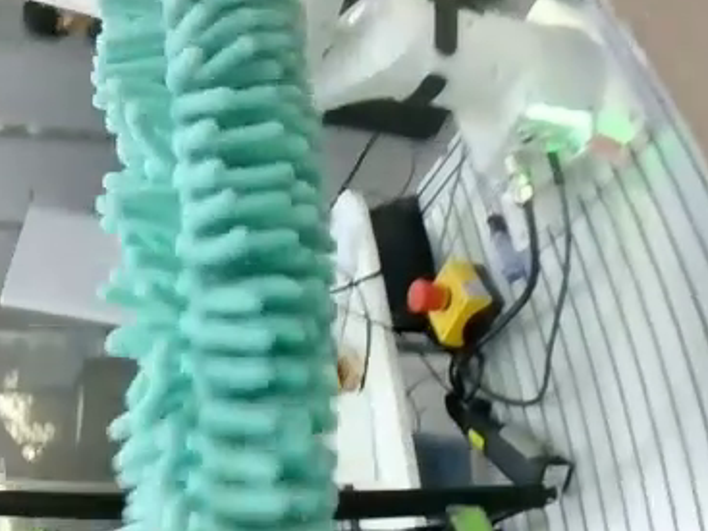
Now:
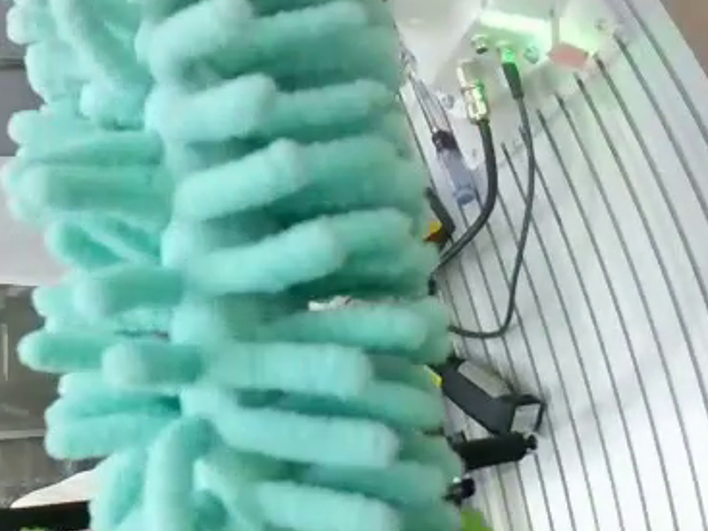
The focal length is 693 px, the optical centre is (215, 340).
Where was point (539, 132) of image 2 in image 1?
[578, 215]
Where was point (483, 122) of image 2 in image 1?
[527, 206]
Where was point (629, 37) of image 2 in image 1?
[658, 129]
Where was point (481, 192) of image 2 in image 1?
[526, 270]
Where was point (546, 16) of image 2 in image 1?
[586, 109]
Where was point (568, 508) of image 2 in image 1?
out of view
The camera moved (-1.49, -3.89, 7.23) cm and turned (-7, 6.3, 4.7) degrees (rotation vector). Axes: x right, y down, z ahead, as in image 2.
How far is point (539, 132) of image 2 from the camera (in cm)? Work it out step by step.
Match in image 1: (578, 215)
Lens distortion: too large to triangulate
Depth ≈ 58.6 cm
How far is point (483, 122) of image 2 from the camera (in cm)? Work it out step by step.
Match in image 1: (527, 206)
Lens distortion: too large to triangulate
Depth ≈ 58.0 cm
